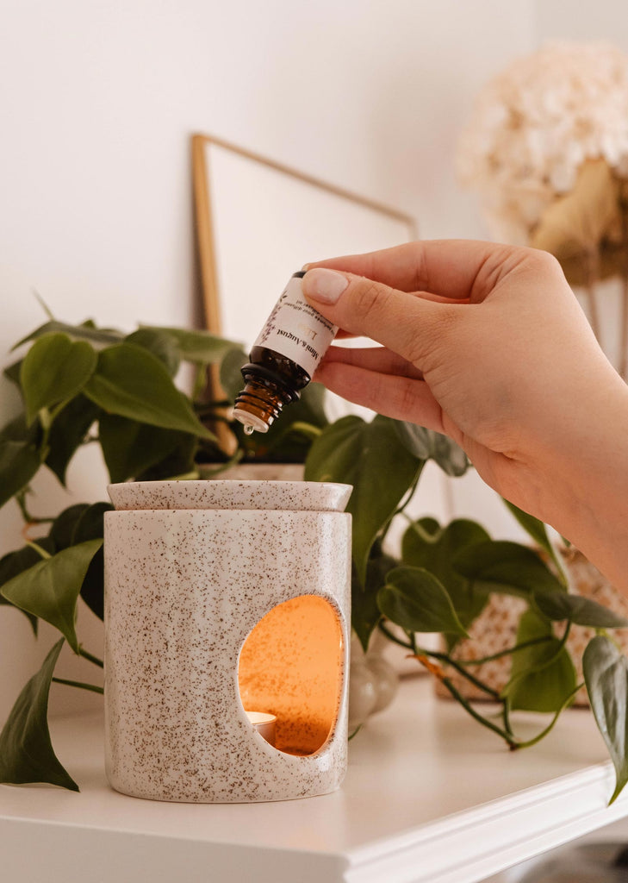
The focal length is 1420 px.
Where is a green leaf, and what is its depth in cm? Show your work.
Position in the image: (365, 472)
Endpoints: (355, 416), (363, 582)
Apparent size = sqrt((363 - 355)^2 + (582 - 416)^2) = 166 px
Actual size ≈ 6.6 cm
Depth = focal length * actual size / apparent size = 1420 * 6.6 / 166 = 56.5 cm
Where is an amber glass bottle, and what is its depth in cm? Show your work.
Position in the image: (282, 358)
Endpoints: (250, 432), (304, 272)
Apparent size = sqrt((304 - 250)^2 + (432 - 272)^2) = 169 px
Actual size ≈ 6.2 cm
Depth = focal length * actual size / apparent size = 1420 * 6.2 / 169 = 52.1 cm
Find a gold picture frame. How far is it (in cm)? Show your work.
Position in the image: (270, 230)
Endpoints: (198, 253), (408, 215)
Apparent size = sqrt((408 - 198)^2 + (253 - 215)^2) = 213 px
Actual size ≈ 12.0 cm
Depth = focal length * actual size / apparent size = 1420 * 12.0 / 213 = 80.0 cm
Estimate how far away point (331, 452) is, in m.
0.577
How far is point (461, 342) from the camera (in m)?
0.518
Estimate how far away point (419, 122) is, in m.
0.994
